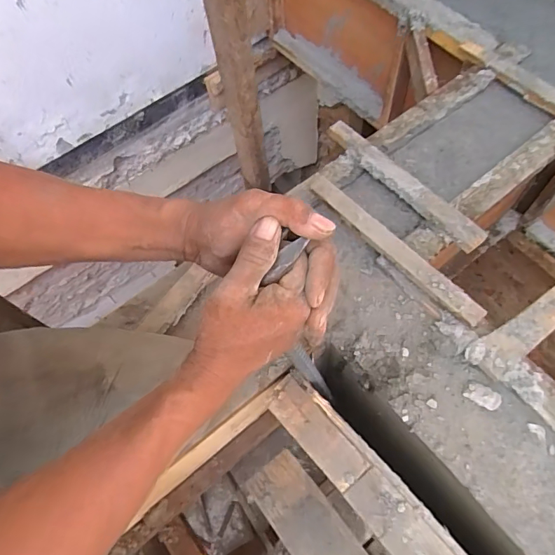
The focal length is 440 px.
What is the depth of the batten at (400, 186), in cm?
78.6
